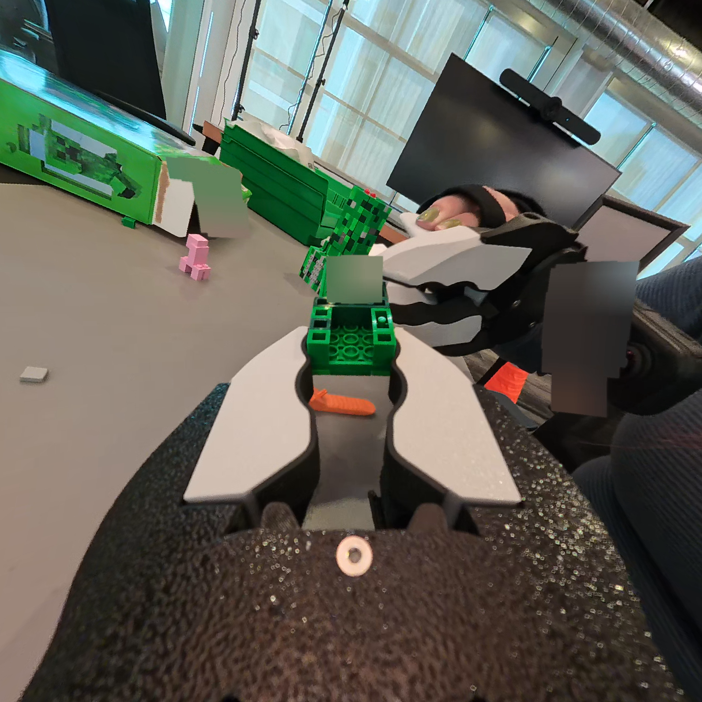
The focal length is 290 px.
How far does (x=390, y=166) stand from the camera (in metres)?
3.72

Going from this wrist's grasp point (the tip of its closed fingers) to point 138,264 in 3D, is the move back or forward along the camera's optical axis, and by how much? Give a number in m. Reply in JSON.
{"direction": "forward", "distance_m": 0.130}

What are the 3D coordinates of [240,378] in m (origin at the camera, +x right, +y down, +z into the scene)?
(-0.035, 0.009, 0.095)

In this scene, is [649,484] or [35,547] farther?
[649,484]

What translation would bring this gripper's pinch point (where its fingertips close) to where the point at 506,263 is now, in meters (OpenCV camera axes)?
(0.084, -0.038, 0.015)

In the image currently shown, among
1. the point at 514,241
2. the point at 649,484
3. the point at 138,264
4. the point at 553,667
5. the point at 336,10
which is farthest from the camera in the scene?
the point at 336,10

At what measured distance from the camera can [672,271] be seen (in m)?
0.27

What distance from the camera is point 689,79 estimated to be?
8.410ft

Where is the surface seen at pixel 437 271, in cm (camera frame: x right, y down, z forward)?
(4.2, -3.9, 14.2)

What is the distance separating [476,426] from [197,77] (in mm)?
4668

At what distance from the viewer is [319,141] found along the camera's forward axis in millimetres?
3692

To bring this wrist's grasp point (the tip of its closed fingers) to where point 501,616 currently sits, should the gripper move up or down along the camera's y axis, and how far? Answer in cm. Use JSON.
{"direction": "down", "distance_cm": 4.8}

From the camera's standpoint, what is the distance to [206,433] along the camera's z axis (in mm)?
76

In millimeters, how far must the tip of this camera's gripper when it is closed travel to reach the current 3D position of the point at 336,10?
4715

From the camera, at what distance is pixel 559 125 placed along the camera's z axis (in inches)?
93.14

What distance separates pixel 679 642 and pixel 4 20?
412.2cm

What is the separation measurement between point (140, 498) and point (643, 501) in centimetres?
28.5

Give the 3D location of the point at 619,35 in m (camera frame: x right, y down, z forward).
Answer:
(2.273, -2.669, 2.492)

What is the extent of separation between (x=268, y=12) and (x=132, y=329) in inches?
188.81

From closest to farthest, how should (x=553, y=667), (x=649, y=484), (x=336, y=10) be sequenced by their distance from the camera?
(x=553, y=667) → (x=649, y=484) → (x=336, y=10)

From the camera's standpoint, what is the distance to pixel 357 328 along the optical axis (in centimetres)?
12.5

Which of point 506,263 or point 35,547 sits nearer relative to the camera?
point 35,547

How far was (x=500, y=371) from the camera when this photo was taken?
174.9 cm

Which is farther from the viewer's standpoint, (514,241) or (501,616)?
(514,241)

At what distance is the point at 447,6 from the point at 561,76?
4.517 feet

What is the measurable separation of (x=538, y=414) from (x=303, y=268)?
8.883 ft

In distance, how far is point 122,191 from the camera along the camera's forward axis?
31.8cm
